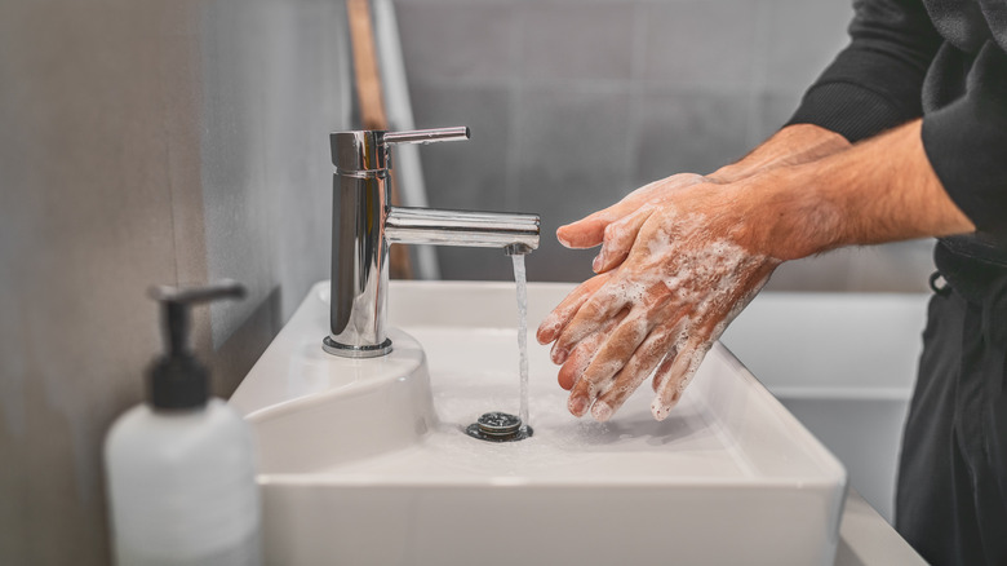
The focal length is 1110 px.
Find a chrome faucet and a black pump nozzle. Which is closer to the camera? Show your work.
Chrome faucet: pixel (391, 228), depth ≈ 79.7 cm
Black pump nozzle: pixel (177, 357), depth ≈ 50.5 cm
Comparison: 50.5 < 79.7
Closer to the camera: black pump nozzle
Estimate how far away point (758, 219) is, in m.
0.786
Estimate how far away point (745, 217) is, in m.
0.787
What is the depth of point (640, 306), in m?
0.782
